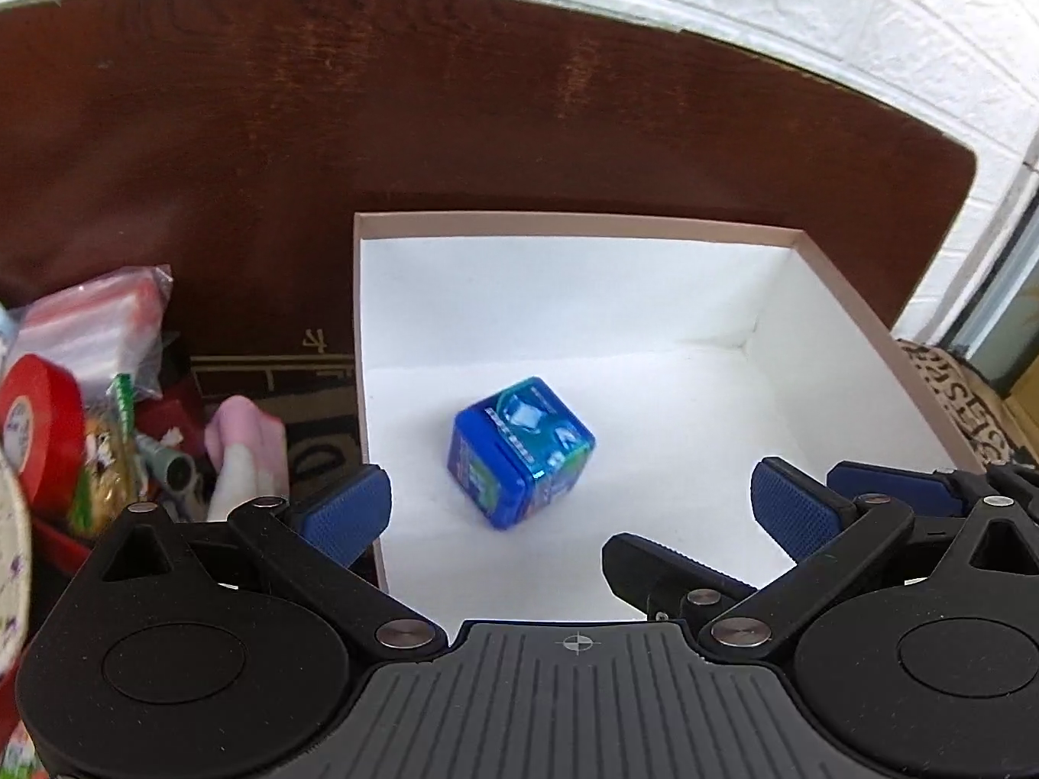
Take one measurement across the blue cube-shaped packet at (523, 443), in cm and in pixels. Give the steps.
Physical size ≈ 7.4 cm
Opposite edges: (463, 492), (568, 408)
Apparent size = √((568 - 463)² + (492 - 408)²) = 134 px
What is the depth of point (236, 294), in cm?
28.8
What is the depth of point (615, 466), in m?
0.349
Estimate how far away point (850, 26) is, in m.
0.334
